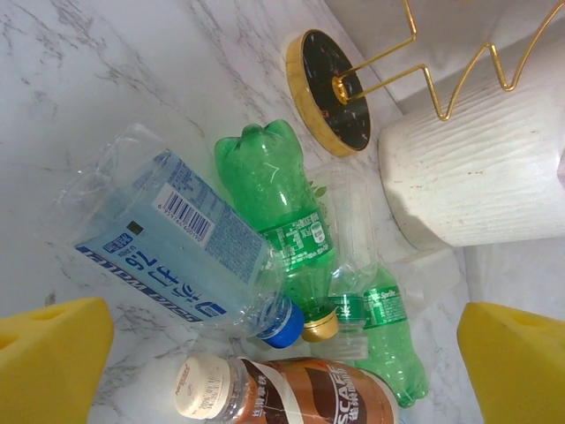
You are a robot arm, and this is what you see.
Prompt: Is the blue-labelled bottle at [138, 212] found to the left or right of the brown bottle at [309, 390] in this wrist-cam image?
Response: Left.

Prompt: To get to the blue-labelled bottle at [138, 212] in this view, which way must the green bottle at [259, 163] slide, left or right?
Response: Left.

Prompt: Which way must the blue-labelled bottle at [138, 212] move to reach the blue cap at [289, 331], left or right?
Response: Right.

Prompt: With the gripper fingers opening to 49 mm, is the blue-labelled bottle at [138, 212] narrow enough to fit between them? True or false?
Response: False.

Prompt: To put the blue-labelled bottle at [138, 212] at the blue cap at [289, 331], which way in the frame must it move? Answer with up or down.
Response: Down.

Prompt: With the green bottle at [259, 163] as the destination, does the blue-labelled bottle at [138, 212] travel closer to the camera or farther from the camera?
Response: Farther.

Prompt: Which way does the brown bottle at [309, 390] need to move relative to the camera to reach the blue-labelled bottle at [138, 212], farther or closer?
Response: Closer.

